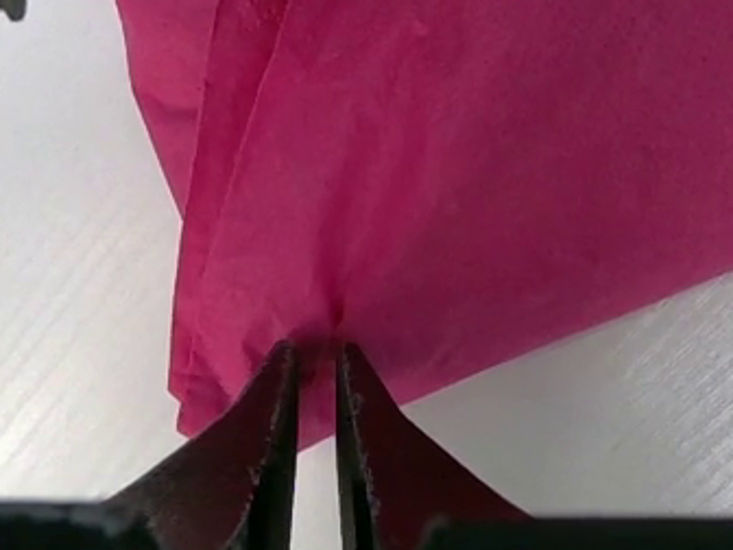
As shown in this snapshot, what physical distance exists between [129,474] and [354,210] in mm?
79

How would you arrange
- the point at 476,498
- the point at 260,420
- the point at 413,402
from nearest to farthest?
the point at 476,498 < the point at 260,420 < the point at 413,402

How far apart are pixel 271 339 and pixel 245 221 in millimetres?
23

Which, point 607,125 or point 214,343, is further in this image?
point 214,343

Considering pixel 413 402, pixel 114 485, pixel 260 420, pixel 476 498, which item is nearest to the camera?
pixel 476 498

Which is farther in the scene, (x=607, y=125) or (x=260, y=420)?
(x=607, y=125)

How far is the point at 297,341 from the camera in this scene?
0.534 ft

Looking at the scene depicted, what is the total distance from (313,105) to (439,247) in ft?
0.118

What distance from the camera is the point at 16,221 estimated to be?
18.5 centimetres

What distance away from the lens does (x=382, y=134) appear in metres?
0.156

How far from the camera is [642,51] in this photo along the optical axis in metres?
0.139

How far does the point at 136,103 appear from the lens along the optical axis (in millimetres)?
169

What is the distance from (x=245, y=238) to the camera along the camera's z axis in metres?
0.165

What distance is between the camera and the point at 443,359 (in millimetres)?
157

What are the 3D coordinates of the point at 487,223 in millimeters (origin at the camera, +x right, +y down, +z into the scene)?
(21, -9, 150)

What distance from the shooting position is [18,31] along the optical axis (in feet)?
0.582

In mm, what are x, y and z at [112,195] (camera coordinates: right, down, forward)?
(-53, -17, 176)

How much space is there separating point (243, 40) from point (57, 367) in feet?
0.275

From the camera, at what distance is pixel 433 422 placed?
0.532 ft

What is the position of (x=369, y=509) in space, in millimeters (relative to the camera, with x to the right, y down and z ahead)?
(0, 22, 80)

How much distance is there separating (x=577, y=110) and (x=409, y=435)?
0.069 metres

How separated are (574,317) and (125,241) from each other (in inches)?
3.62
